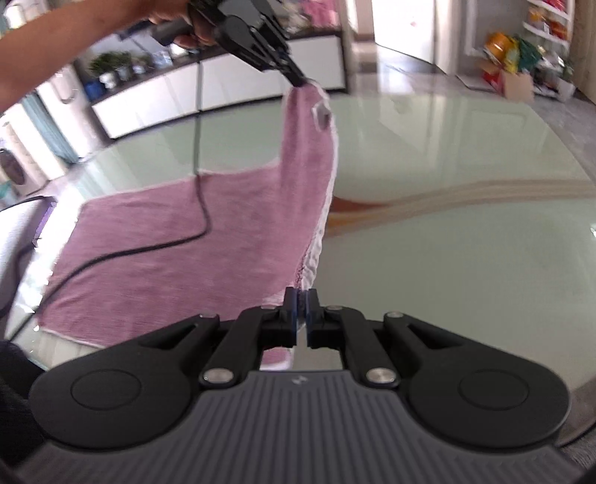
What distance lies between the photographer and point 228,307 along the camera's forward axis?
330 millimetres

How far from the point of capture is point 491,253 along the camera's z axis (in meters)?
0.324

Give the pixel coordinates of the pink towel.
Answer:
(167, 238)

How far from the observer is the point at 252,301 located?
331 millimetres

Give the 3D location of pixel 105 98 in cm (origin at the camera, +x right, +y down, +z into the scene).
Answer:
(-173.4, -123.7, 176.6)

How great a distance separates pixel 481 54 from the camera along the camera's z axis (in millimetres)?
1423

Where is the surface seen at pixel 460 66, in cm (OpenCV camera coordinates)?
(122.1, -133.2, 158.4)

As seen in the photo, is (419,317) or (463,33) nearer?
(419,317)

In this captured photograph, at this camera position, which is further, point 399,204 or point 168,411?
point 399,204

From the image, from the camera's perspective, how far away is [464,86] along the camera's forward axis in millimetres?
1575

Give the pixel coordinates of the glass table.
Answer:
[447, 260]

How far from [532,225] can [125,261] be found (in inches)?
26.60

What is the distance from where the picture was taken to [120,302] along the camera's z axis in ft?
1.162

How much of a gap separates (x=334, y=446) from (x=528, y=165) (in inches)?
24.11

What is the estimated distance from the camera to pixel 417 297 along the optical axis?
312 millimetres

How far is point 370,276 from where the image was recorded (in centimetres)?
33.9

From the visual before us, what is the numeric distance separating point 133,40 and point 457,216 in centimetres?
269.8

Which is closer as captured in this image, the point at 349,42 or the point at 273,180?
the point at 273,180

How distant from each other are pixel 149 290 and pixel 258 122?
46.8 centimetres
